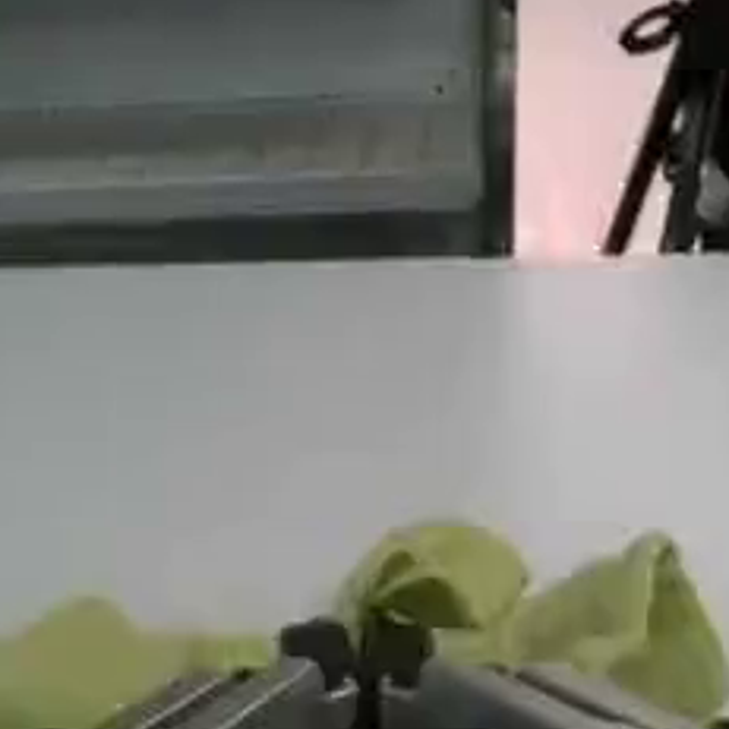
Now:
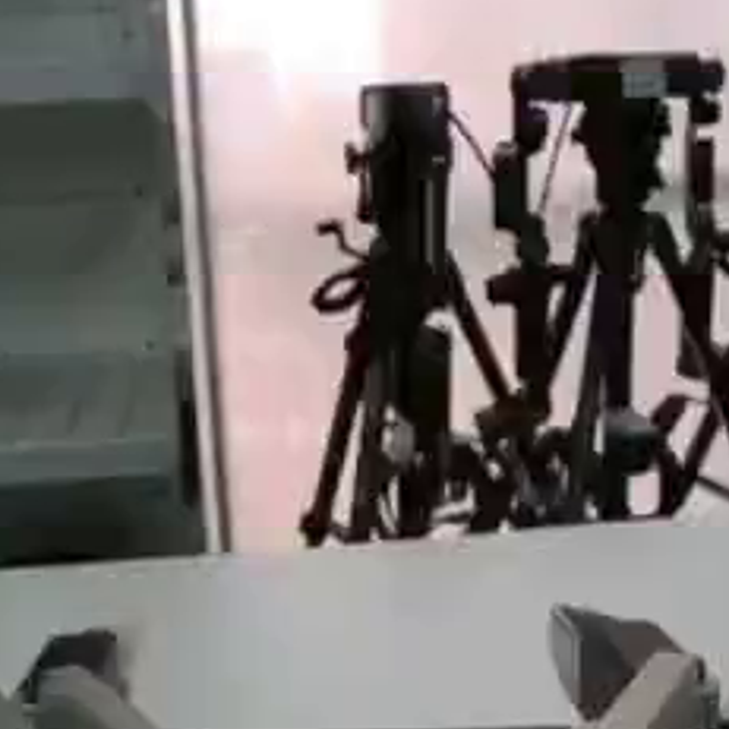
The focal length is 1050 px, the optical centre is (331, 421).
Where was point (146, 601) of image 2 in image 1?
[503, 291]
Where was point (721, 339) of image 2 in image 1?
out of view
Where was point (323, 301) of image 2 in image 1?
[633, 39]
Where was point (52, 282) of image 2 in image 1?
[341, 17]
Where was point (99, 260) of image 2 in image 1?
out of view
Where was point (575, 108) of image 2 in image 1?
out of view
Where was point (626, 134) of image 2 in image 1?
out of view
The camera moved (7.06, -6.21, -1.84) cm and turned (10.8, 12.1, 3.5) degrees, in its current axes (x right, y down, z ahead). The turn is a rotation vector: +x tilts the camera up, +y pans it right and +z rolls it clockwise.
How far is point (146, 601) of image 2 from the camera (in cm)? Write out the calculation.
Match in image 1: (503, 291)
Lens distortion: small
With the camera's turn undone = (503, 291) rotated by (-10.8, -12.1, -3.5) degrees = (277, 487)
Disparity in x = 277 - 146 = 131 px
Pixels from centre = 277 - 331 = -54 px
Depth = (focal length * move right - pixels from centre * move ahead) / disparity = (1050 * 7.06 - (-54) * (-1.84)) / 131 = (7413 - 99.36) / 131 = 7313.64 / 131 = 55.8 cm
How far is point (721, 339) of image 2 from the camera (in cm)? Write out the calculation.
Match in image 1: out of view, so can't triangulate
Estimated depth: about 138.9 cm
